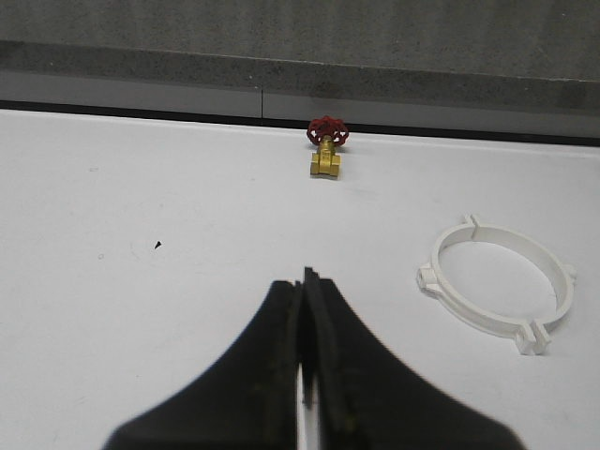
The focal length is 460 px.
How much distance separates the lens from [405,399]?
0.067 m

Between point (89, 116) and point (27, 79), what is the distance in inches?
3.33

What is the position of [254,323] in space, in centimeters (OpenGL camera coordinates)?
(-1.0, -2.6, -9.8)

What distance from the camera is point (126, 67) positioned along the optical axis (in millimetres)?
578

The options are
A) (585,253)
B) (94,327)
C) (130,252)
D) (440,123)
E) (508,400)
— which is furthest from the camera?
(440,123)

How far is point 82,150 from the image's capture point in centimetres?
56.4

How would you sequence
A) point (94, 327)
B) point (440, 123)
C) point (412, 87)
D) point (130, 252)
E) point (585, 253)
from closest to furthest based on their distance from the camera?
point (94, 327), point (130, 252), point (585, 253), point (412, 87), point (440, 123)

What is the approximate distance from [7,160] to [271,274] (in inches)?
13.80

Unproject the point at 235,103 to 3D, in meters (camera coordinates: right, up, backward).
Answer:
(-0.087, 0.134, -0.615)

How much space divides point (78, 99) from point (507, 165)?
1.868 feet

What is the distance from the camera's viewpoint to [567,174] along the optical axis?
0.583m

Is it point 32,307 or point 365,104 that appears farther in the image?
point 365,104

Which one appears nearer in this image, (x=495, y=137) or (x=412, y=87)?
(x=412, y=87)

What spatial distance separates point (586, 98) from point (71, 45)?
0.641m

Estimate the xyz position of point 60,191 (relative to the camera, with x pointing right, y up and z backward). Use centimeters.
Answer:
(-26.2, 1.4, -50.6)

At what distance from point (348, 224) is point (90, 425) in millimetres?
293

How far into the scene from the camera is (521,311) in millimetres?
422

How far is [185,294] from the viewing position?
41.1 cm

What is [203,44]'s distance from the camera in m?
0.581

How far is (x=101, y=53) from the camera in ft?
1.850

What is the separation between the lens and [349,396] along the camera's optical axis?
67mm

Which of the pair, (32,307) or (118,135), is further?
(118,135)

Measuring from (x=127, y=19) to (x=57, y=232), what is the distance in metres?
0.324
